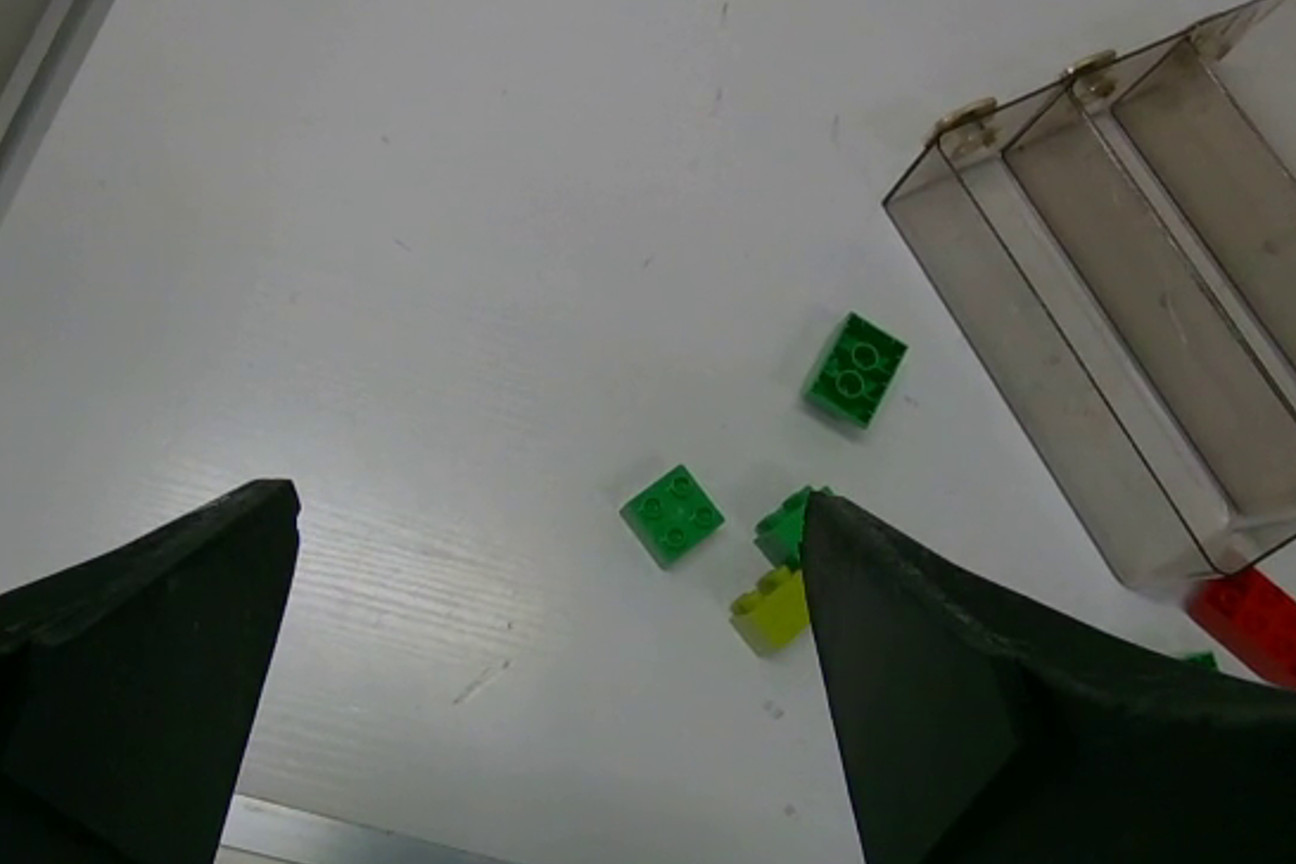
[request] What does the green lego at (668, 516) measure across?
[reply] 35 millimeters
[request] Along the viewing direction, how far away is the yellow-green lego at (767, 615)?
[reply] 380 millimeters
